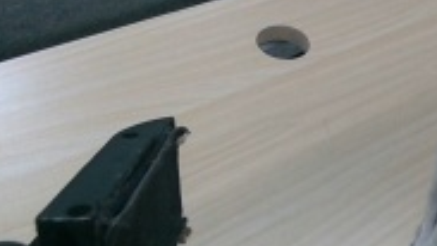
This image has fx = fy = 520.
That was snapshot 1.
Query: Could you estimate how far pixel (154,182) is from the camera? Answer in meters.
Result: The distance from the camera to pixel (154,182) is 0.085 m.
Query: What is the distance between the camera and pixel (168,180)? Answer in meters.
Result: From the lens, pixel (168,180) is about 0.093 m away.
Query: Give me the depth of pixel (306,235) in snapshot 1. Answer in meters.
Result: Pixel (306,235) in snapshot 1 lies at roughly 0.340 m from the camera.
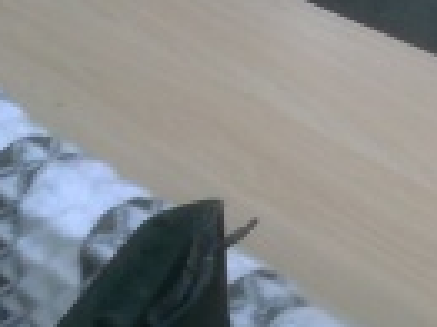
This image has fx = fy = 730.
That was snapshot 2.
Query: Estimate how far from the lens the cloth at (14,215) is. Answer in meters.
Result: The range from the camera to the cloth at (14,215) is 0.169 m.
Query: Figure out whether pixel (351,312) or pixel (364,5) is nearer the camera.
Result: For pixel (364,5) versus pixel (351,312), closer to the camera is pixel (351,312).
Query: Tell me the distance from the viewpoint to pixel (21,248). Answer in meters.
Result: From the look of it, pixel (21,248) is 0.169 m from the camera.
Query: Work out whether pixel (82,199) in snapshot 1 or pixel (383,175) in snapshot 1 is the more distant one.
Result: Of pixel (82,199) in snapshot 1 and pixel (383,175) in snapshot 1, the camera is farther from pixel (383,175) in snapshot 1.
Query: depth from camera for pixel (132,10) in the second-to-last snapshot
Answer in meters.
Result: From where the picture was taken, pixel (132,10) in the second-to-last snapshot is about 1.581 m away.
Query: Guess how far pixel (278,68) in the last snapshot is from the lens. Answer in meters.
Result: The camera sees pixel (278,68) in the last snapshot at a depth of 0.529 m.
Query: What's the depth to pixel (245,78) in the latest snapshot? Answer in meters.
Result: In camera coordinates, pixel (245,78) in the latest snapshot has a depth of 0.525 m.
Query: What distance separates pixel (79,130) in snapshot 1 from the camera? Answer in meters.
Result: From the look of it, pixel (79,130) in snapshot 1 is 0.399 m from the camera.
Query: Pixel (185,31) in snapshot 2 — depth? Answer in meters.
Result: The camera is separated from pixel (185,31) in snapshot 2 by 0.580 m.
